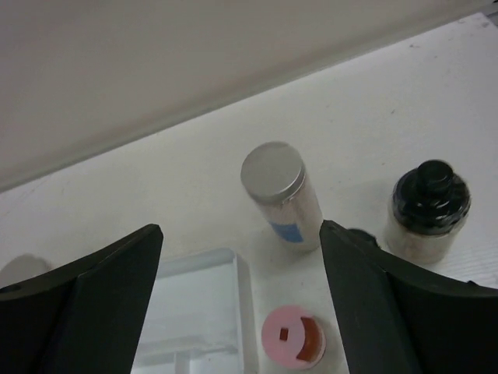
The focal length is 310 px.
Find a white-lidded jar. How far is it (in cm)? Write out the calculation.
Pixel: (274, 177)
Edge pixels: (261, 211), (310, 184)
Apparent size = sqrt((310 - 261)^2 + (211 - 184)^2) = 56 px
Physical size: about 5.2 cm
Depth = focal length * physical size / apparent size = 310 * 5.2 / 56 = 28.8 cm
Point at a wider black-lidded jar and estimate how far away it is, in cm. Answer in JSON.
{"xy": [429, 206], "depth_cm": 24.4}
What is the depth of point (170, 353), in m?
0.36
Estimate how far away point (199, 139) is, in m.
0.55
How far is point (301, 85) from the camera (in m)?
0.53
